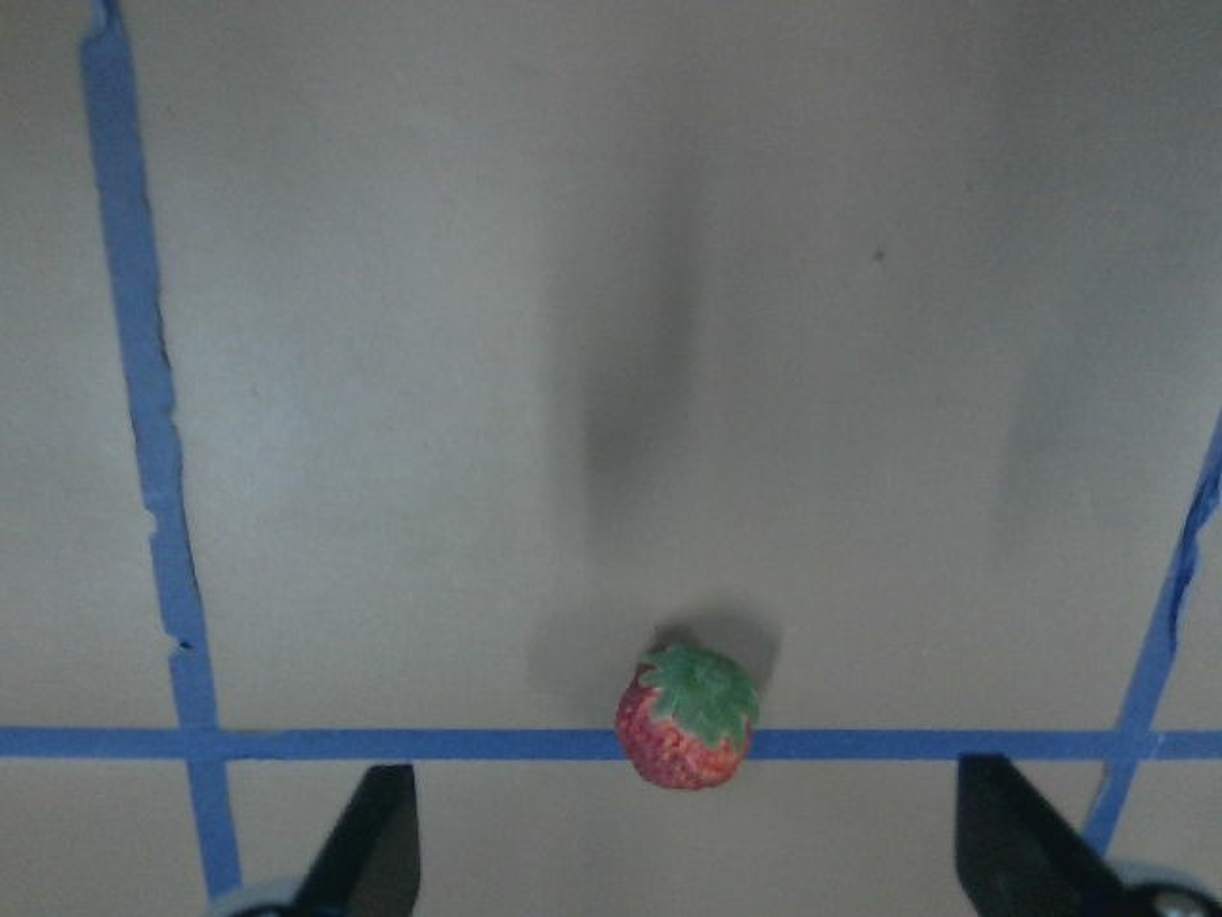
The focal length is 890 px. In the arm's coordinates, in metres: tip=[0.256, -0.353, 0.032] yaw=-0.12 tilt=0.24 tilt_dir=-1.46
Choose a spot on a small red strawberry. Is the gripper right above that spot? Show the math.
Small red strawberry: at (690, 707)
Spot straight below the gripper: (653, 632)
Offset right in the image ≈ 0.008 m
Offset up in the image ≈ -0.012 m
Image right, in the arm's axes = (cos(yaw), sin(yaw)) = (cos(-0.12), sin(-0.12)) = (0.993, -0.120)
Image up, in the arm's axes = (-sin(yaw), cos(yaw)) = (0.120, 0.993)
Move = offset right * image right + offset up * image up = 0.008 * (0.993, -0.120) + (-0.012) * (0.120, 0.993) = (0.007, -0.013) m
New position = tip + move = (0.256, -0.353) + (0.007, -0.013) = (0.263, -0.366) m
Distance to move = sqrt(0.007^2 + (-0.013)^2) = 0.015 m
Lined up (within 0.02 m)? 0.015 < 0.02, so yes
